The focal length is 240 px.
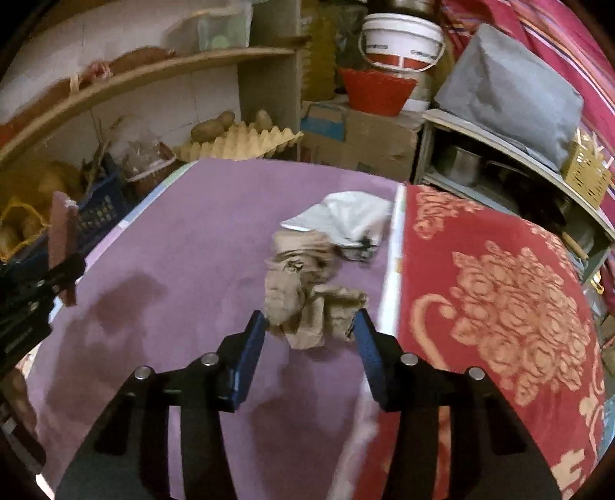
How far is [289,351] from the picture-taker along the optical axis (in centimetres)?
15.6

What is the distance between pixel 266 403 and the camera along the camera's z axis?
0.128 metres

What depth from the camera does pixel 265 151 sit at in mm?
539

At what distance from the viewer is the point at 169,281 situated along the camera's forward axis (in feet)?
0.640

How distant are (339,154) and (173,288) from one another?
22.48 inches

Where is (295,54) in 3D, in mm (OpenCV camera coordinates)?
(-35, -536, 472)

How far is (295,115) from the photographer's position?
60.7 cm

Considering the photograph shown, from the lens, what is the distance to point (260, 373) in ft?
0.470

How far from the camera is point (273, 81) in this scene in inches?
22.34

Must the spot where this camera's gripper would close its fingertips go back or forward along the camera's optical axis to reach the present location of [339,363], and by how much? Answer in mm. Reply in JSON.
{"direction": "forward", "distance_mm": 19}

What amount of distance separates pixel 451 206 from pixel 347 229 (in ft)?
0.558

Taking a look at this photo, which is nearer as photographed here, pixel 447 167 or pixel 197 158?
pixel 197 158

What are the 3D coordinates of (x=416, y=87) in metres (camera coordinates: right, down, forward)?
(0.372, -0.564, 0.604)

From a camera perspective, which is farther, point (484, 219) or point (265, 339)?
point (484, 219)

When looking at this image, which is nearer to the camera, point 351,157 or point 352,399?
point 352,399

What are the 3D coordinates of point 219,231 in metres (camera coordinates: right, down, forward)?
(-0.096, -0.023, 0.244)

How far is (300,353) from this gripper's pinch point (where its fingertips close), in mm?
43

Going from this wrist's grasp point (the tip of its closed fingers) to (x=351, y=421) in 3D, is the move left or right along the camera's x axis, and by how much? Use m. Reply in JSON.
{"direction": "right", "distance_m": 0.026}

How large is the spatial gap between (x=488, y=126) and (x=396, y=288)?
70.9cm

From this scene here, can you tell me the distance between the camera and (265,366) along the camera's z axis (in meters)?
0.147

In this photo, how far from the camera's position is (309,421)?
0.120 metres

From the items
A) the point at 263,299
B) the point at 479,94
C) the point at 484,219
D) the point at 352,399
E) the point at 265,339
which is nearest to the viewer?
the point at 352,399

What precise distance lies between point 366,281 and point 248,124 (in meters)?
0.765

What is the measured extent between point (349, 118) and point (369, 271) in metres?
0.505

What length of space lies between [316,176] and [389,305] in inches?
7.85

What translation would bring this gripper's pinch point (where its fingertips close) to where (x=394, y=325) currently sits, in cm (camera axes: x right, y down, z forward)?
(6.5, 1.9, 3.8)

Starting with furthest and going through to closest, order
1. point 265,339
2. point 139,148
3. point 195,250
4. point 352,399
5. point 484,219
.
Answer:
point 139,148 > point 484,219 > point 195,250 > point 265,339 > point 352,399
